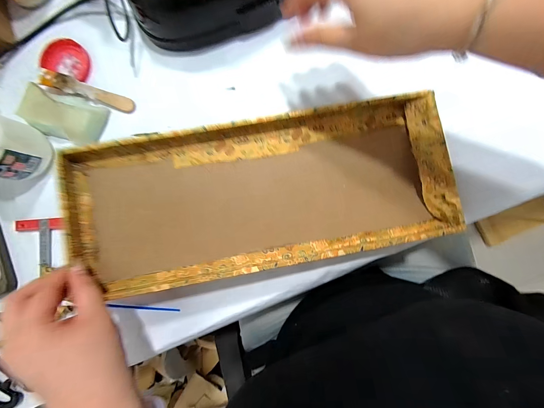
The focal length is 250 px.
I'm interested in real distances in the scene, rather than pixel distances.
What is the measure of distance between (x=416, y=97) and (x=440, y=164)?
0.09m

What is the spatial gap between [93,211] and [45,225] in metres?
0.12

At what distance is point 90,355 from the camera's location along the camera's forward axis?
20.6 cm

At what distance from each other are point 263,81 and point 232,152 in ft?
0.40

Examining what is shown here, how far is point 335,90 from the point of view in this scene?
338 millimetres

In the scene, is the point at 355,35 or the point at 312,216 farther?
the point at 312,216

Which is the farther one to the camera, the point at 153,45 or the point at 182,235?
the point at 153,45

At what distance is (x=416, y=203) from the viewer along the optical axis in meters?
0.31

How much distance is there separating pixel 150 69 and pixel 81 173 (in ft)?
0.58

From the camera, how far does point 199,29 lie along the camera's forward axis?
33.7cm

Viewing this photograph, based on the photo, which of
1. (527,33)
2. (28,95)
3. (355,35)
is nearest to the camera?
(527,33)

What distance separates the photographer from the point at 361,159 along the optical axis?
0.31 m

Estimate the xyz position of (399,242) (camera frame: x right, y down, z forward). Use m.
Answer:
(0.143, 0.043, 0.282)

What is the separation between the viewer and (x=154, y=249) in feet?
0.96

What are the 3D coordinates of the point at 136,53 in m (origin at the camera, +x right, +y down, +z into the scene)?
(-0.196, -0.218, 0.363)

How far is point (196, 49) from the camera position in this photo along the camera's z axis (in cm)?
35.6

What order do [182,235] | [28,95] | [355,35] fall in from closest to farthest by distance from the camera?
[355,35]
[182,235]
[28,95]

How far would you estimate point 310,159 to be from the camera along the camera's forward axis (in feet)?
1.02

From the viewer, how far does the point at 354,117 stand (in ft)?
1.04

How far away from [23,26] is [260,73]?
367 millimetres

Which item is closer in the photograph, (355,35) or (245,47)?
(355,35)

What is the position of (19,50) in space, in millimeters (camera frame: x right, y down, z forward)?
(-376, -229, 373)

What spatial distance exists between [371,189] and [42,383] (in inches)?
14.38
